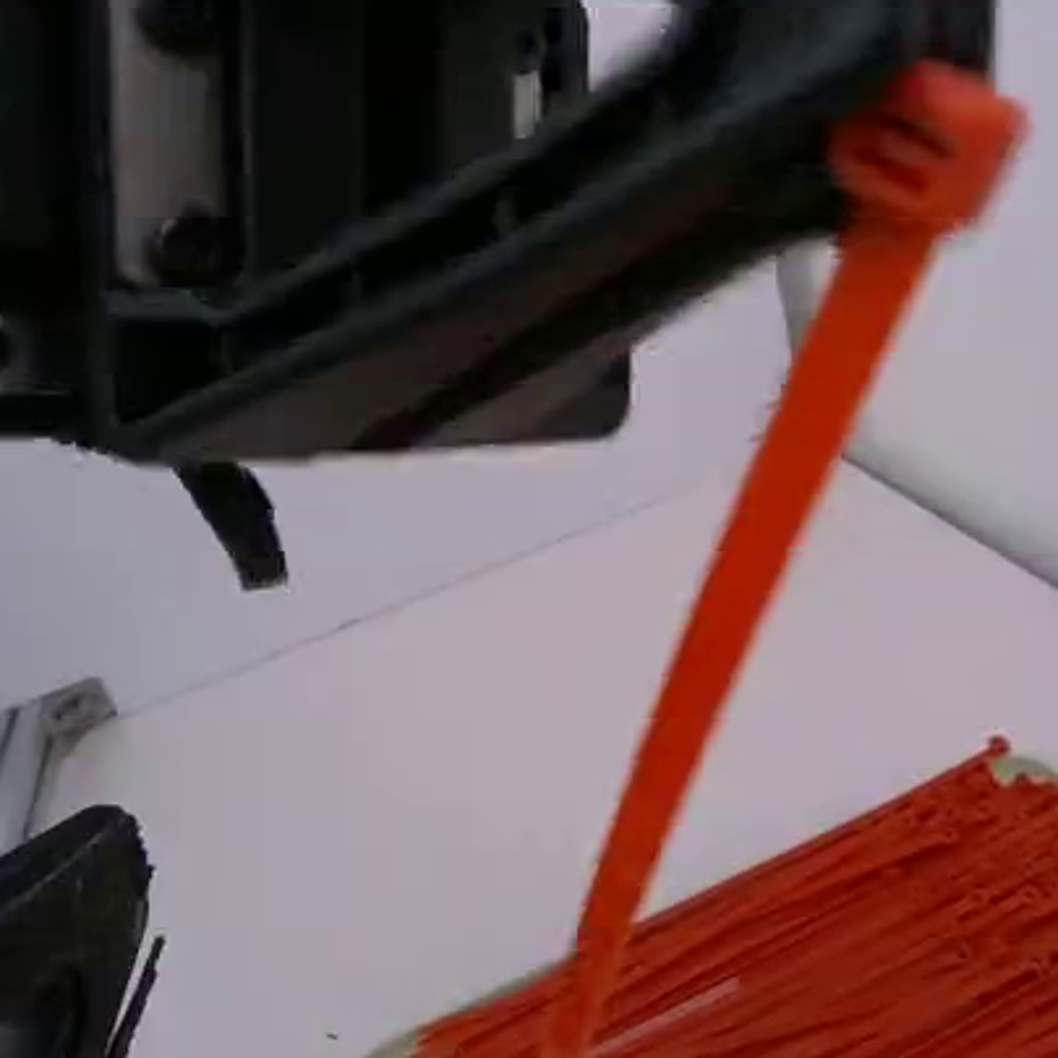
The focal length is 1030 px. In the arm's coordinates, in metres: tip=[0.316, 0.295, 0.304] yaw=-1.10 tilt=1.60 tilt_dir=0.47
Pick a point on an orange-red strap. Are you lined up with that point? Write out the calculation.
Orange-red strap: pixel (918, 160)
Where the gripper would land, going straight down: (629, 855)
Gap right in the picture ≈ 0.030 m
Gap up in the picture ≈ -0.010 m (measured parallel to the ground, though from here the point appears above the landing spot)
Picture right, in the arm's axes = (cos(yaw), sin(yaw)) = (cos(-1.10), sin(-1.10)) = (0.454, -0.891)
Picture up, in the arm's axes = (-sin(yaw), cos(yaw)) = (0.891, 0.454)
Move = gap right × picture right + gap up × picture up = 0.030 × (0.454, -0.891) + (-0.010) × (0.891, 0.454) = (0.005, -0.031) m
Target = tip + move = (0.316, 0.295) + (0.005, -0.031) = (0.321, 0.264) m
Distance to move = √(0.005² + (-0.031)²) = 0.031 m
Lined up (within 0.02 m)? 0.031 ≥ 0.02, so no
